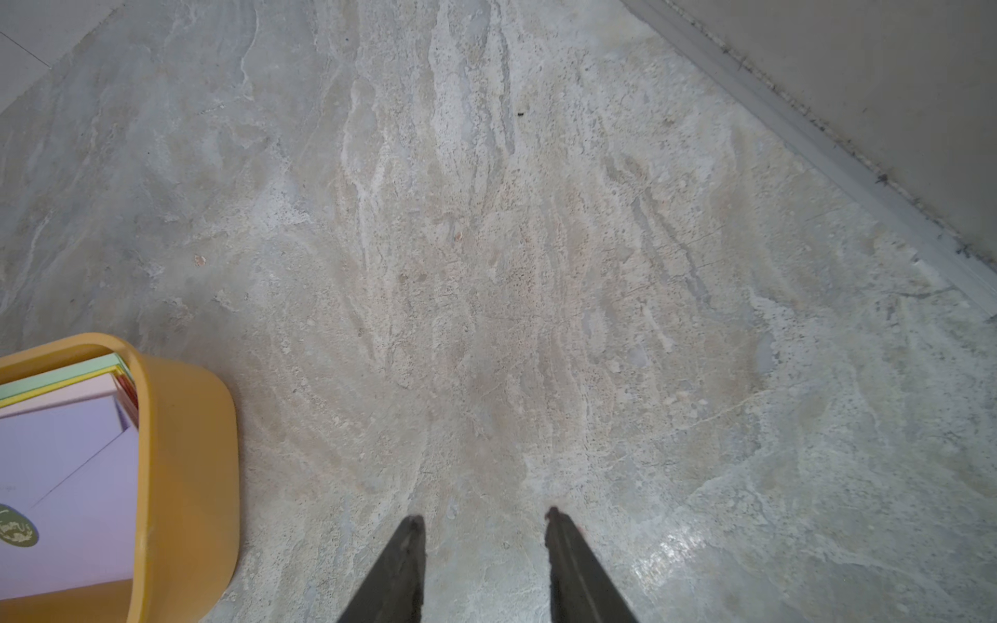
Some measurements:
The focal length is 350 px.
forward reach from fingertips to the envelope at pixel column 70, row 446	0.071 m
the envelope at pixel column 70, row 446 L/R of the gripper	left
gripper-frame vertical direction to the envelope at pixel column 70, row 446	down
